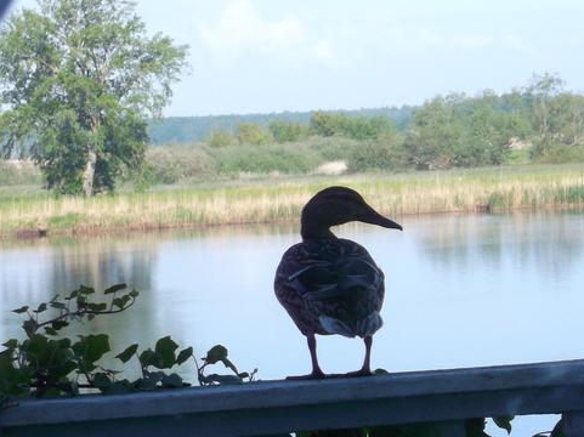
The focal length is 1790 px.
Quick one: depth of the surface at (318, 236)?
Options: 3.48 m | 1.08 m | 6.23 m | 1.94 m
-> 3.48 m
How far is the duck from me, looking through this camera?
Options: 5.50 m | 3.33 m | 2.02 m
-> 3.33 m
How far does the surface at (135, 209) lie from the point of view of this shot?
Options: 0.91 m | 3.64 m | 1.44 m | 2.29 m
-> 3.64 m
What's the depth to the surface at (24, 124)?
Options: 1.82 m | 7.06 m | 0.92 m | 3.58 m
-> 3.58 m
